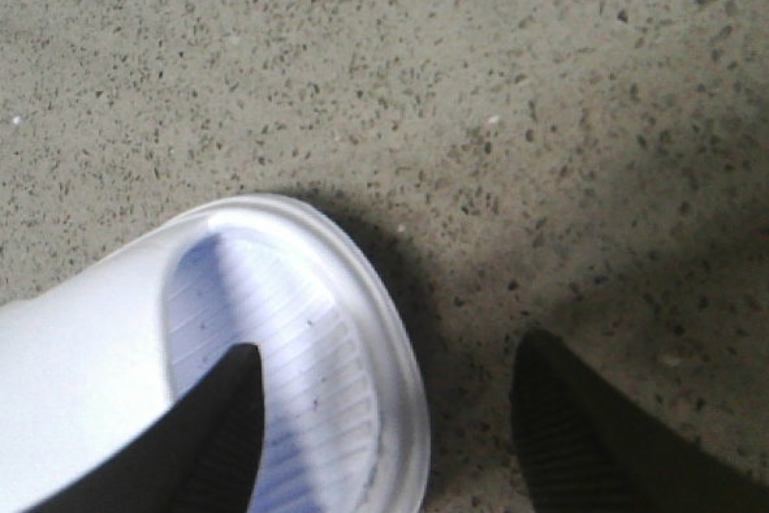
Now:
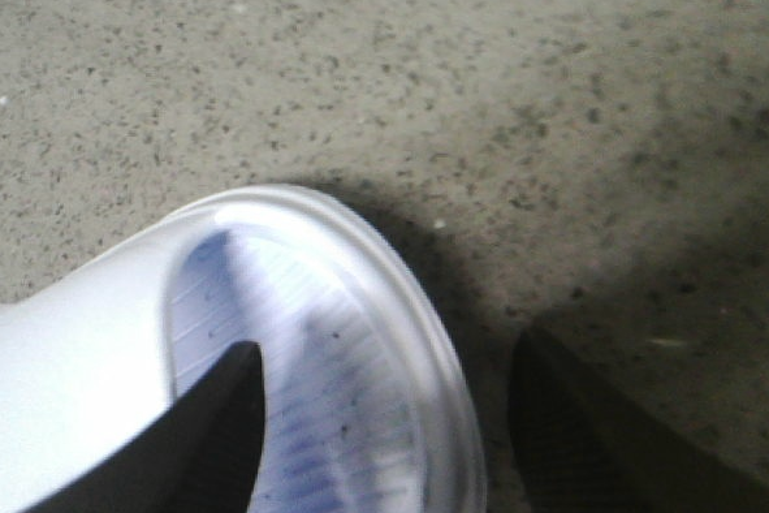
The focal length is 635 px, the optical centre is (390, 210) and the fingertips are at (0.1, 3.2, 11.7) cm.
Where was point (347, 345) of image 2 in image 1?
[318, 330]
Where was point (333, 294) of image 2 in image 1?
[308, 288]
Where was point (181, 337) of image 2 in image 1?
[176, 330]
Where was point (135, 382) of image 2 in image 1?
[137, 370]
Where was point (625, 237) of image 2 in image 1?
[552, 237]
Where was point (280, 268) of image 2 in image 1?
[263, 267]
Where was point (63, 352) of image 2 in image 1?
[69, 344]
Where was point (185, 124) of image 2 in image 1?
[183, 142]
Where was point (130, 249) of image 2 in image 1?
[131, 251]
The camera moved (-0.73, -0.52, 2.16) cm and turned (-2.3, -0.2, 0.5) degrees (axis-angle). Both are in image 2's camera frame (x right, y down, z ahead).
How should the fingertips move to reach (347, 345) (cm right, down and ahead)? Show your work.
In image 1: (318, 330)
Lens distortion: small
Without the rotation = (318, 330) rotated by (2.3, 0.2, -0.5) degrees = (322, 304)
Parallax in y = 304 - 345 = -41 px
Pixels from centre = 304 - 210 = 94 px
Depth = (focal length × move down - pixels from centre × move ahead) / parallax = (635 × (-0.52) - 94 × 2.16) / (-41) = (-330.2 - 203.04) / (-41) = -533.24 / (-41) = 13.0 cm
Right of the camera = (x - centre x) × depth / focal length = (347 - 390) × 13.0 / 635 = -0.9 cm
Down from the camera = (y - centre y) × depth / focal length = (345 - 210) × 13.0 / 635 = 2.8 cm
Offset = (right, down, depth) - fingertips = (-0.9, 2.8, 13.0) - (0.1, 3.2, 11.7) = (-1.0, -0.4, 1.3) cm
If I closed now, would that point be between the fingertips? maybe
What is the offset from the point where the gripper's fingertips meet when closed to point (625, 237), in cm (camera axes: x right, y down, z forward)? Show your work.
In image 1: (552, 237)
Lens distortion: small
Without the rotation = (552, 237) rotated by (2.3, 0.2, -0.5) degrees = (554, 210)
Parallax in x = 554 - 625 = -71 px
Pixels from centre = 554 - 390 = 164 px
Depth = (focal length × move right - pixels from centre × move ahead) / parallax = (635 × (-0.73) - 164 × 2.16) / (-71) = (-463.55 - 354.24) / (-71) = -817.79 / (-71) = 11.5 cm
Right of the camera = (x - centre x) × depth / focal length = (625 - 390) × 11.5 / 635 = 4.3 cm
Down from the camera = (y - centre y) × depth / focal length = (237 - 210) × 11.5 / 635 = 0.5 cm
Offset = (right, down, depth) - fingertips = (4.3, 0.5, 11.5) - (0.1, 3.2, 11.7) = (4.2, -2.7, -0.2) cm
If I closed now, would that point be between the fingertips? no
